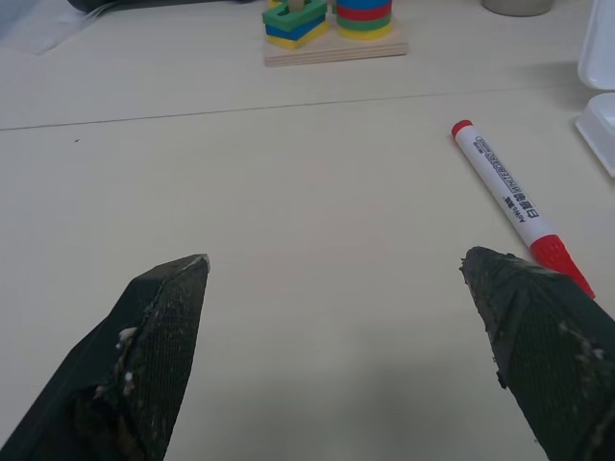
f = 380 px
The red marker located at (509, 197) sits 205 millimeters from the camera.
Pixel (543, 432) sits 71 millimeters from the camera.
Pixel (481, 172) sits 225 millimeters from the camera.
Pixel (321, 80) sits 320 millimeters from the camera.
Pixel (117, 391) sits 58 millimeters from the camera.
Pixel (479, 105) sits 279 millimeters from the camera.
